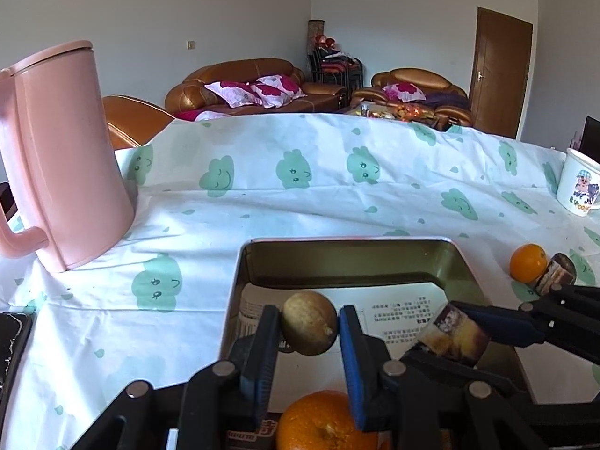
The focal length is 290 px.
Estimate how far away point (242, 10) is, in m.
2.446
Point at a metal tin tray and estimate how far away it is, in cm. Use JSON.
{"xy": [345, 259], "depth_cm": 20.2}
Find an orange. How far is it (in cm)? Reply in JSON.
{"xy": [324, 437], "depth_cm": 9.7}
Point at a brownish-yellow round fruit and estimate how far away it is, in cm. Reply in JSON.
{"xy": [310, 321], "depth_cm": 11.0}
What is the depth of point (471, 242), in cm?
26.4
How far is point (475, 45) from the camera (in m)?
2.846
